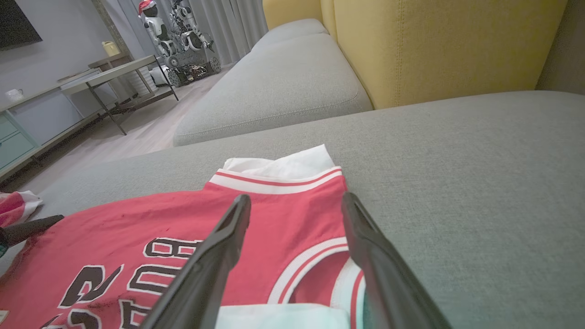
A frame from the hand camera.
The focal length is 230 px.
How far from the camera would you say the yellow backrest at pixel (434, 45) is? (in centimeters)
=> 39.1 centimeters
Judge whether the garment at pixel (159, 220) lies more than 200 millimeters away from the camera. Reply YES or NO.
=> YES
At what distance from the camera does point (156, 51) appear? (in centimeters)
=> 338.7 centimeters
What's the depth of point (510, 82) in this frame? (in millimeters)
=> 418 millimeters
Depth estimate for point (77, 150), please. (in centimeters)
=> 193.3 centimeters
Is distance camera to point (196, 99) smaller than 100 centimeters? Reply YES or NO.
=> NO
